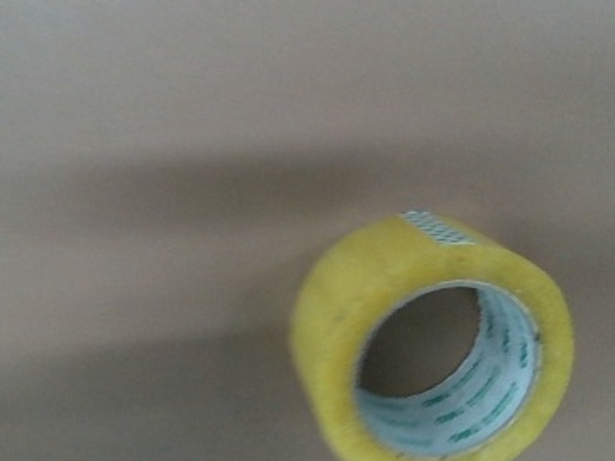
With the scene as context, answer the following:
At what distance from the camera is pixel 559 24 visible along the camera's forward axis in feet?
0.965

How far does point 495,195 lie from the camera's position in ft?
1.008

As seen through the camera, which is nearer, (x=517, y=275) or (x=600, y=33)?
(x=517, y=275)

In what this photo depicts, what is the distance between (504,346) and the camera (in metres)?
0.295

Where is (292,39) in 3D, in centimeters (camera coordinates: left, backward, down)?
(0.7, -27.2, -7.8)

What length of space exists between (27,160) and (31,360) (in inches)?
3.50

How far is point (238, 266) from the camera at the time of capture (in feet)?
0.952

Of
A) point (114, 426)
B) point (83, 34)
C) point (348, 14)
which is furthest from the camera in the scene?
point (114, 426)

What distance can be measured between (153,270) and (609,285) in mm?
219

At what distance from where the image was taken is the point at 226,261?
0.946ft

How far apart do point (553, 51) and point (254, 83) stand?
131 millimetres

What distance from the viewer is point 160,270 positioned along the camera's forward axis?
0.282 metres

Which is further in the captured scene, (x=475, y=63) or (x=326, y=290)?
(x=475, y=63)

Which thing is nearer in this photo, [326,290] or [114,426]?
[326,290]

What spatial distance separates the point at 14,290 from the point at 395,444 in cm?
17.2

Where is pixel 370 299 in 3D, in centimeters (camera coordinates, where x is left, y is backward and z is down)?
(-2.2, -24.3, 2.5)

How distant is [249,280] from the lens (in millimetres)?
293

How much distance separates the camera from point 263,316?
0.298 meters

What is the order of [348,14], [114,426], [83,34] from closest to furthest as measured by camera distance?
[83,34]
[348,14]
[114,426]

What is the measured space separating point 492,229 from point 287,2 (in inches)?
5.41

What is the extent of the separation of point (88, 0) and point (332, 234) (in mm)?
140

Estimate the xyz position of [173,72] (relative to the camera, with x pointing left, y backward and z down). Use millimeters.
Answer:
(54, -264, -64)

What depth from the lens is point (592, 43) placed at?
0.983 feet
